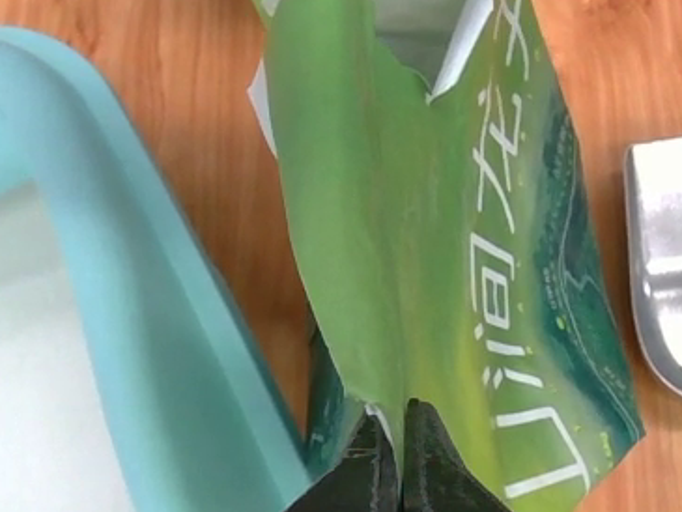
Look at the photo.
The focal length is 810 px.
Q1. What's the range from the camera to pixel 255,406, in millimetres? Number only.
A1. 313

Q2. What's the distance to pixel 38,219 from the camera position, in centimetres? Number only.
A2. 46.5

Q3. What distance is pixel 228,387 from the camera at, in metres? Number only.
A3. 0.315

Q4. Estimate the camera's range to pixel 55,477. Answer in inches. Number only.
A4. 16.6

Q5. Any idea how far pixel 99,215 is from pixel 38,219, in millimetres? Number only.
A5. 165

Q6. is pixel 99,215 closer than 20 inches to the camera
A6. yes

